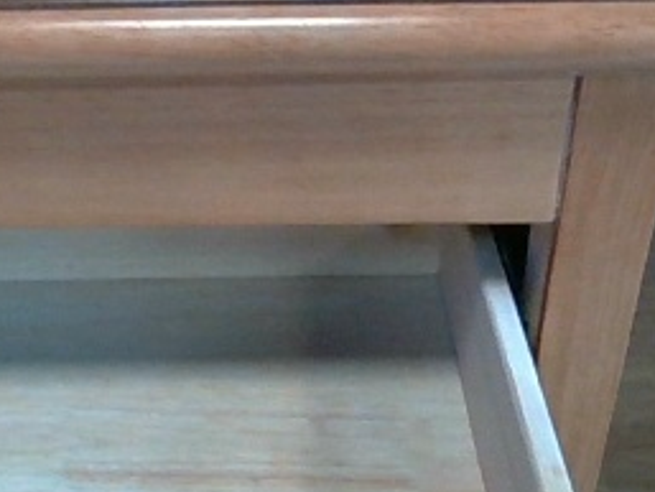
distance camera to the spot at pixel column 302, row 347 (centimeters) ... 48.1
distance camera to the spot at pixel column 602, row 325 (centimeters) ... 41.3
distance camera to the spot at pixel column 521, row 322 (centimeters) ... 42.0
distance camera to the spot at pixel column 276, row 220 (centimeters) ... 37.4
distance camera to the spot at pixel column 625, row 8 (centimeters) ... 33.0
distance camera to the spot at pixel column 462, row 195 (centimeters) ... 37.1
